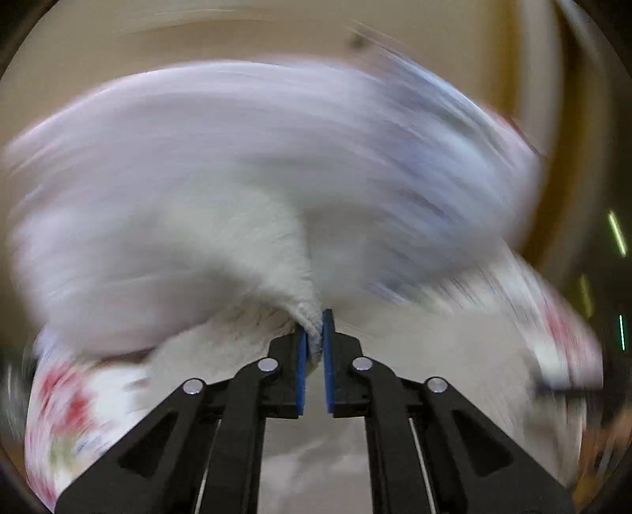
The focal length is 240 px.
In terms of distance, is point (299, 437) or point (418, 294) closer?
point (299, 437)

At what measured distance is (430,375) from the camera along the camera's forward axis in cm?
25.7

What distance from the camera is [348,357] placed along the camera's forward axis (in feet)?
0.267

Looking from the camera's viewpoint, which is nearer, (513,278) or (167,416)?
(167,416)

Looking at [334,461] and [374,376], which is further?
[334,461]

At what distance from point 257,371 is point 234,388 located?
1.0 cm

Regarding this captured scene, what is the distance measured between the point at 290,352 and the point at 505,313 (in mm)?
461

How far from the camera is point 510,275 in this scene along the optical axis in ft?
1.467

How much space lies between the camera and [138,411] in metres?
0.172

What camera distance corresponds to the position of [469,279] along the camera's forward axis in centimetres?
41.4

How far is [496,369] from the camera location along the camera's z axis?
25.4 centimetres

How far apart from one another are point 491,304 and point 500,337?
8.6cm

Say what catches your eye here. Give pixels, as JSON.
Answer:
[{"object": "white fleecy garment", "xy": [244, 253]}]

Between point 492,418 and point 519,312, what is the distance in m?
0.265

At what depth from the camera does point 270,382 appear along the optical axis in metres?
0.069

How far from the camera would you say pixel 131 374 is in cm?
20.6

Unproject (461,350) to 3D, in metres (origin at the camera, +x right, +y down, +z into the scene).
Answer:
(0.210, 0.131, 0.286)

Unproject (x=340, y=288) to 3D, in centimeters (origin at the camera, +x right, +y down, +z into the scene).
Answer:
(3.0, 3.6, 29.8)
